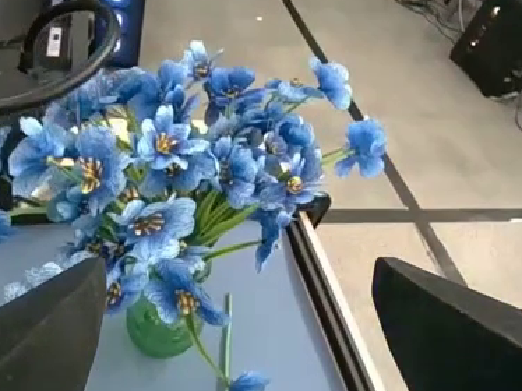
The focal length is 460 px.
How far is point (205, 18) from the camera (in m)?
2.774
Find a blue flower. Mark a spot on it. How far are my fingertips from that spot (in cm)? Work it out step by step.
Where the fingertips would meet: at (253, 281), depth ≈ 10.9 cm
Blue flower: at (367, 138), depth ≈ 29.7 cm
Forward = object depth − fingertip depth = 29.7 − 10.9 = 18.8 cm
Right of the fingertips ≈ 9.3 cm
Down from the fingertips ≈ -6.1 cm
Straight-line distance = √(forward² + right² + down²) = √(18.8² + 9.3² + (-6.1)²) = 21.8 cm
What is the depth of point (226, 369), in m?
0.448
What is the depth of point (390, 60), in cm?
289.2
